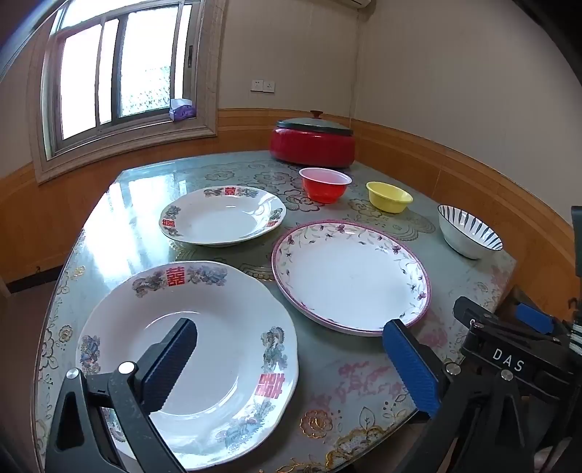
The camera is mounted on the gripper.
Q: At what distance from the camera does the bench near 363,385 appear?
Options: 17 centimeters | 38 centimeters
A: 17 centimeters
Q: At what distance from the camera does the point at 478,254 appear?
Options: 32 centimeters | 57 centimeters
A: 32 centimeters
Q: At what distance from the camera does the point at 433,278 appear?
Options: 56 centimeters | 30 centimeters
A: 30 centimeters
Q: At what distance from the camera does the point at 393,155 appear?
Options: 218 centimeters | 91 centimeters | 141 centimeters
A: 141 centimeters
Q: At what distance from the camera does the point at 275,104 appear?
Options: 59 centimeters | 130 centimeters | 27 centimeters
A: 130 centimeters
Q: At what distance from the camera does the point at 298,101 appear?
Options: 136 centimeters | 75 centimeters
A: 136 centimeters
